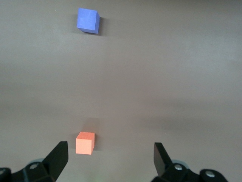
Query: Distance of the purple block at (88,20) from the lens? Tell me briefly.
Result: Depth: 466 millimetres.
Query: Distance of the orange block at (84,143) from the lens? Tell me briefly.
Result: Depth: 554 millimetres.
Query: Distance of the point at (189,98) from the lens? Tell me briefly.
Result: Depth: 573 millimetres.
Query: Distance of the point at (192,132) from the lens? Tell me briefly.
Result: Depth: 600 millimetres.
